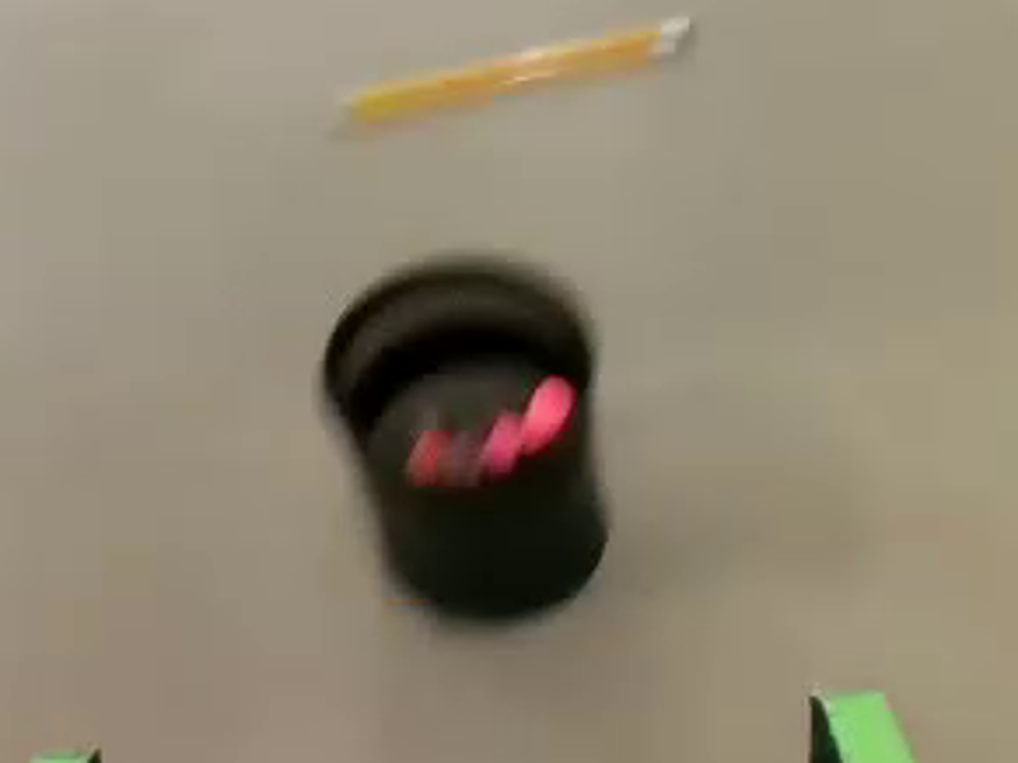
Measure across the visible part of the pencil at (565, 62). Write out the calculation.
Real size ≈ 17.1 cm
Edge pixels: (346, 111), (688, 35)
Size in the image = √((688 - 346)² + (111 - 35)²) = 350 px
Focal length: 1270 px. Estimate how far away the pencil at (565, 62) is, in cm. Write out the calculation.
Distance = focal length · real size / size in the image = 1270 · 17.1 / 350 = 62.0 cm
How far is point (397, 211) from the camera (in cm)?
55.4
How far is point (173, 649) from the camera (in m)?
0.441
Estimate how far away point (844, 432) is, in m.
0.456
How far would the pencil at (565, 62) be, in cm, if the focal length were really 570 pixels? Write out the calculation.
Distance = focal length · real size / size in the image = 570 · 17.1 / 350 = 27.8 cm
